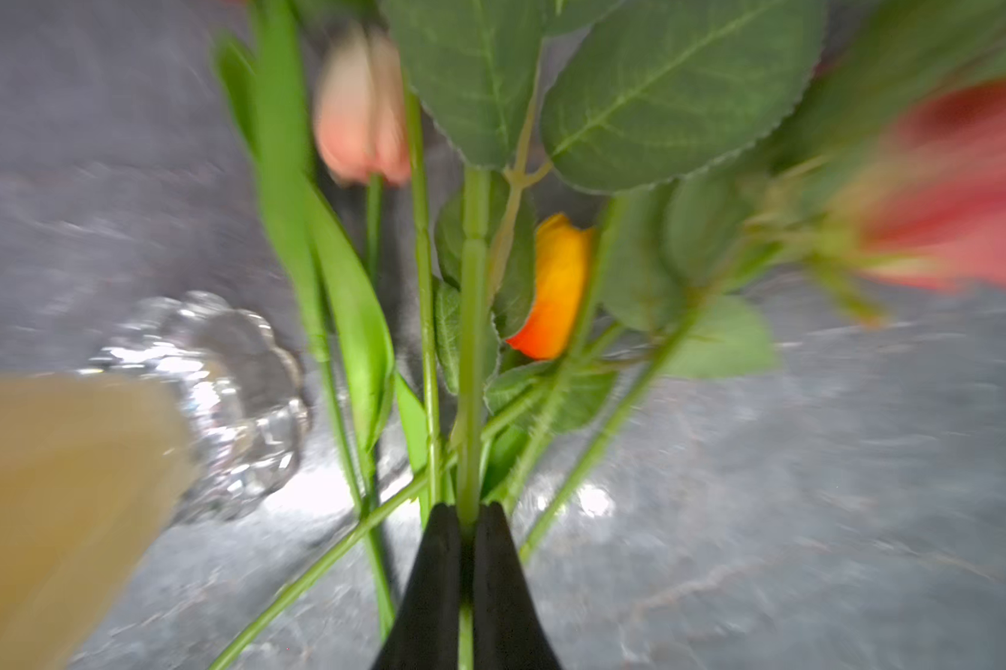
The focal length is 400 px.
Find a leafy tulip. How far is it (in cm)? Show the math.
Location: (359, 117)
Endpoints: (314, 114), (403, 105)
Size in the image = √((403 − 314)² + (114 − 105)²) = 89 px
Real size ≈ 2.8 cm
Depth = focal length × real size ÷ size in the image = 400 × 2.8 ÷ 89 = 12.6 cm
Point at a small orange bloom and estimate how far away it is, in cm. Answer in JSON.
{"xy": [562, 242], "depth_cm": 12.6}
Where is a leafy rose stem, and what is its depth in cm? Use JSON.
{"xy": [526, 399], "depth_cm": 13.8}
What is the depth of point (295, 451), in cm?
17.2
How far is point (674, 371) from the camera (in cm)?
15.2
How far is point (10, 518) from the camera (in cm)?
7.9
